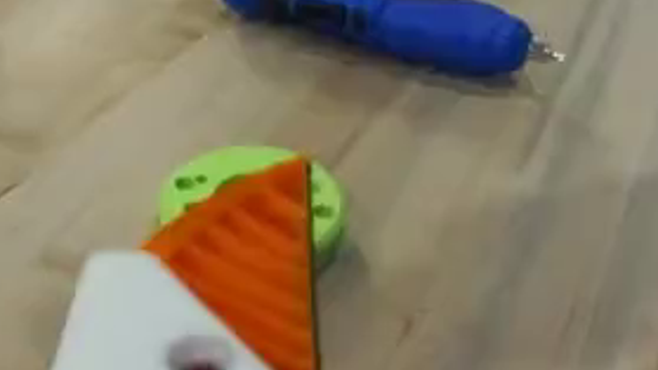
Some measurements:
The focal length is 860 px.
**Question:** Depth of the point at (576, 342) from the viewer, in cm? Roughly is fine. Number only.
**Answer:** 38

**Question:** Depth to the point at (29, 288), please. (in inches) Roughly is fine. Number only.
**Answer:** 15

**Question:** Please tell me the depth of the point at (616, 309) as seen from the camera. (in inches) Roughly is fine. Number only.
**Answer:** 16

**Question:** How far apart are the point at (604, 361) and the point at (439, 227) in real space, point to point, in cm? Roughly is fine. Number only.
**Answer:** 10

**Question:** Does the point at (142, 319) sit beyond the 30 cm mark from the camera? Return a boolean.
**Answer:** False

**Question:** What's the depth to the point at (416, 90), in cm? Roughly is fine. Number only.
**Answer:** 54

